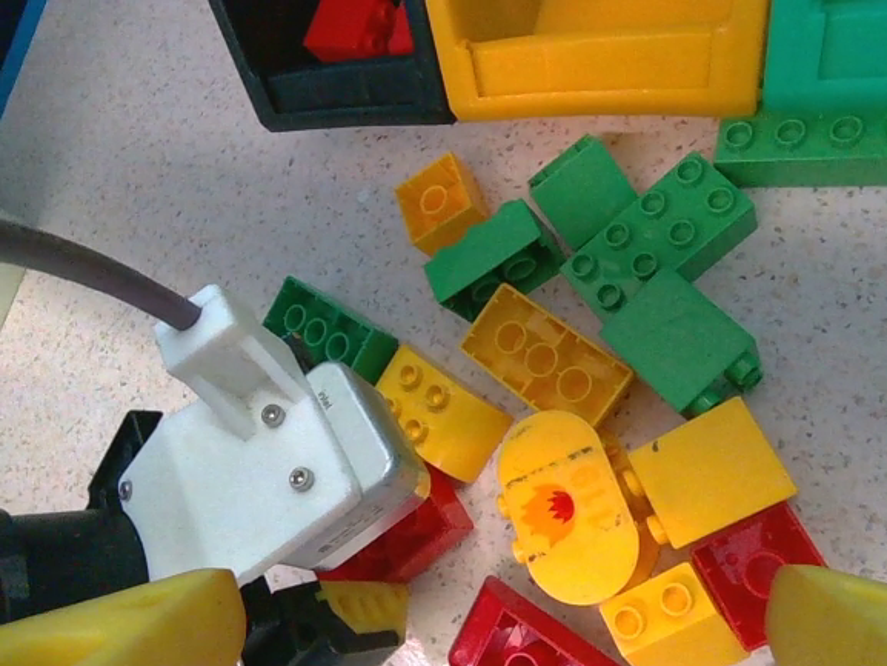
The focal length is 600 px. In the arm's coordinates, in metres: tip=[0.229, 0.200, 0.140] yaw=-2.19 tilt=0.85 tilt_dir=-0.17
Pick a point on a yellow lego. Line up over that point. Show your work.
Yellow lego: at (667, 626)
Going straight down, the gripper lands at: (652, 573)
Error right in the image: about 0.003 m
Error up in the image: about -0.015 m
Image right, in the arm's axes = (cos(yaw), sin(yaw)) = (cos(-2.19), sin(-2.19)) = (-0.580, -0.814)
Image up, in the arm's axes = (-sin(yaw), cos(yaw)) = (0.814, -0.580)
Move = error right * image right + error up * image up = 0.003 * (-0.580, -0.814) + (-0.015) * (0.814, -0.580) = (-0.014, 0.006) m
Target = tip + move = (0.229, 0.200) + (-0.014, 0.006) = (0.215, 0.206) m
Length of the move = sqrt((-0.014)^2 + 0.006^2) = 0.015 m
Already lined up (within 0.02 m)? 0.015 < 0.02, so yes
